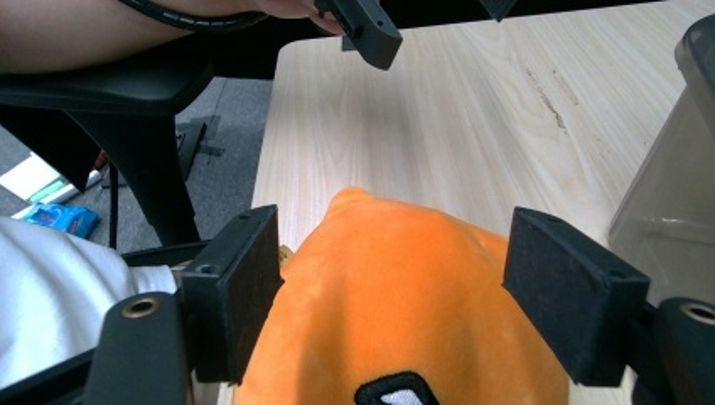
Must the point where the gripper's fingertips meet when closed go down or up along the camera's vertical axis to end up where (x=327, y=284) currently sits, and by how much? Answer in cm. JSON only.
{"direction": "down", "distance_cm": 2.5}

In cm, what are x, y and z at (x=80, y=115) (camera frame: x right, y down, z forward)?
(-27.4, -8.6, 35.9)

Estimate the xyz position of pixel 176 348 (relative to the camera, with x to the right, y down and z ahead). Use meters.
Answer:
(-0.027, 0.022, 0.054)

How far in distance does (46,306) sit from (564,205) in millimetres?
376

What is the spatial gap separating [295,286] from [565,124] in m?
0.28

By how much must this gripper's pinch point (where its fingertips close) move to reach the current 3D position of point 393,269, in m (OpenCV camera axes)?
(0.004, 0.018, 0.021)

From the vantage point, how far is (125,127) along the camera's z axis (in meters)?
0.37

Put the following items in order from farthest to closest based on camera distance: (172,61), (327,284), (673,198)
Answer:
(172,61) > (673,198) > (327,284)

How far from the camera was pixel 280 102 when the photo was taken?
1.223 ft

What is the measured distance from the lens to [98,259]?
31.5 centimetres

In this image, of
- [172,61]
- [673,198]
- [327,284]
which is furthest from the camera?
[172,61]

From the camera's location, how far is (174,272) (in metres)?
0.36

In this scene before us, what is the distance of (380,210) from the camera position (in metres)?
0.17

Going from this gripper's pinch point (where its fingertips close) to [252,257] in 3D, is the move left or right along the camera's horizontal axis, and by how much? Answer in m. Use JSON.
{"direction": "left", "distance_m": 0.032}

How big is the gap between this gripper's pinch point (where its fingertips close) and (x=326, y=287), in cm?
4.3

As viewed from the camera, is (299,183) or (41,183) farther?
(41,183)

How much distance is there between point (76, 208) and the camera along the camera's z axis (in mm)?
1102

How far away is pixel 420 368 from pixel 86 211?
130.2 centimetres

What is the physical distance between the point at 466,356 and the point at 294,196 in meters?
0.20

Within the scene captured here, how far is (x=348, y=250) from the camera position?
14.9cm

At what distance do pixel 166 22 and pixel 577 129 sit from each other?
0.35m

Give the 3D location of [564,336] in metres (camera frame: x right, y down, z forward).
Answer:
(0.043, 0.028, 0.075)

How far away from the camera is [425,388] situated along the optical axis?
0.11m

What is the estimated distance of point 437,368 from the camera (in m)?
0.11

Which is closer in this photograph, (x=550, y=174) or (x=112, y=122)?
(x=550, y=174)

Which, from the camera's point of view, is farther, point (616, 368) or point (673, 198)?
point (673, 198)

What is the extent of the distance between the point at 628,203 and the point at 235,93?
158.6cm
